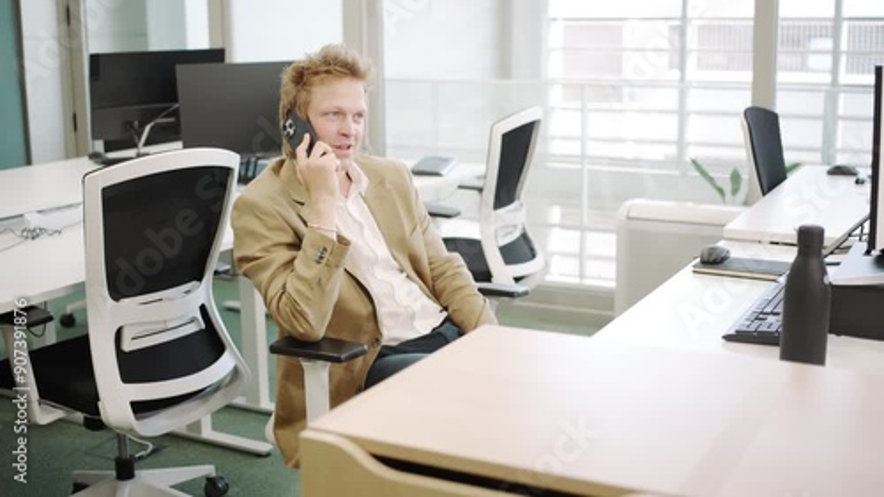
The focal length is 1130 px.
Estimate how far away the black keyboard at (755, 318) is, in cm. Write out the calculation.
Opposite edges: (776, 283), (776, 345)
Physical size ≈ 12.2 cm
Size in pixels = 345 - 283 = 62 px
Distance = focal length · physical size / size in pixels = 1130 · 12.2 / 62 = 222.4 cm
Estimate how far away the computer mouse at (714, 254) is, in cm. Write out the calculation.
Opposite edges: (698, 256), (730, 253)
Physical size ≈ 7.8 cm
Size in pixels = √((730 - 698)² + (256 - 253)²) = 32 px
Distance = focal length · physical size / size in pixels = 1130 · 7.8 / 32 = 275.4 cm
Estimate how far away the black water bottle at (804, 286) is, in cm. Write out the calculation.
Opposite edges: (814, 225), (801, 363)
Physical size ≈ 21.8 cm
Size in pixels = √((814 - 801)² + (363 - 225)²) = 139 px
Distance = focal length · physical size / size in pixels = 1130 · 21.8 / 139 = 177.2 cm
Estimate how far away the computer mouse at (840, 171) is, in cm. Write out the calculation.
Opposite edges: (826, 170), (858, 171)
Physical size ≈ 11.6 cm
Size in pixels = √((858 - 826)² + (171 - 170)²) = 32 px
Distance = focal length · physical size / size in pixels = 1130 · 11.6 / 32 = 409.6 cm
